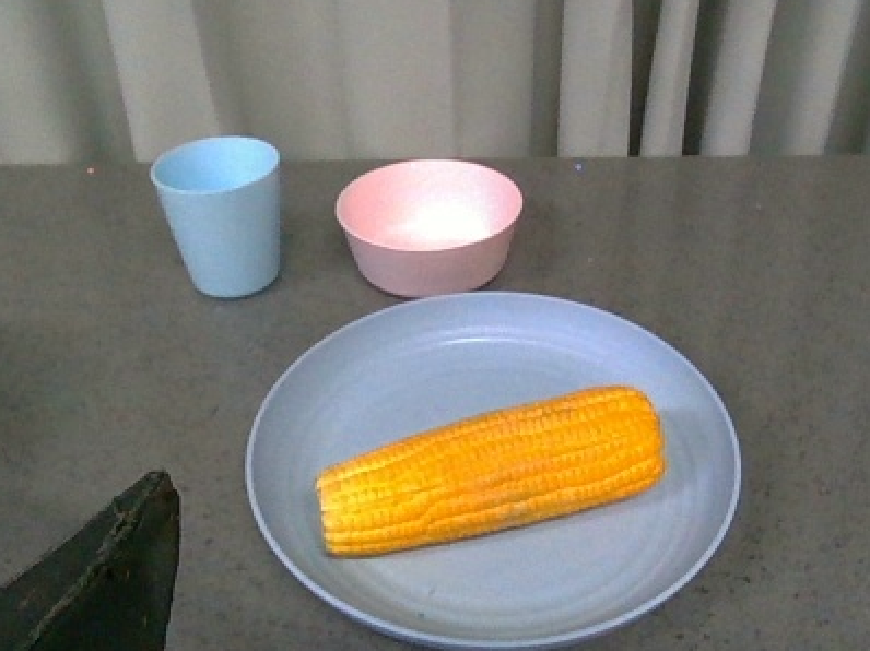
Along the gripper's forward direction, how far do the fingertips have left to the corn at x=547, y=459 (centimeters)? 20.9 centimeters
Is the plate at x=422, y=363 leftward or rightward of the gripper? left
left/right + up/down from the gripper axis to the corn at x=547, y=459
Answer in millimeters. 27 millimeters right, 175 millimeters down
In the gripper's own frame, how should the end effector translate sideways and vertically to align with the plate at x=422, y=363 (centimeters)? 3.2 centimeters left, 20.2 centimeters down
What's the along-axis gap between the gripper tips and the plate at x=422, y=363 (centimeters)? 32.0 centimeters
